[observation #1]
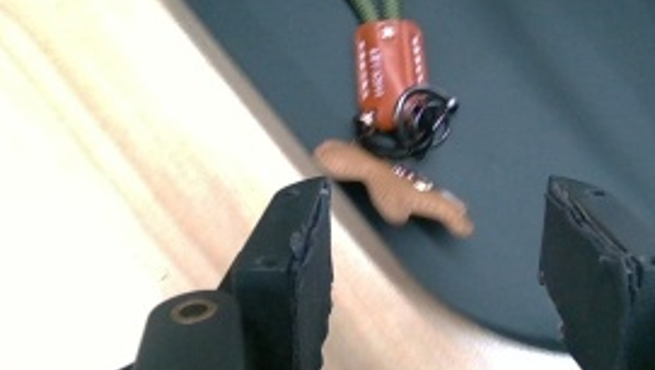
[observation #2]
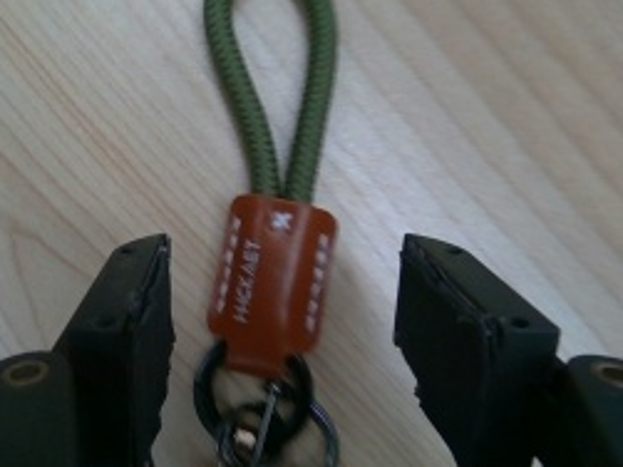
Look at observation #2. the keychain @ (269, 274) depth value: 118 mm
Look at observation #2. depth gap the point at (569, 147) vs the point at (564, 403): 72 mm
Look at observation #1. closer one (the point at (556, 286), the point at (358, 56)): the point at (556, 286)
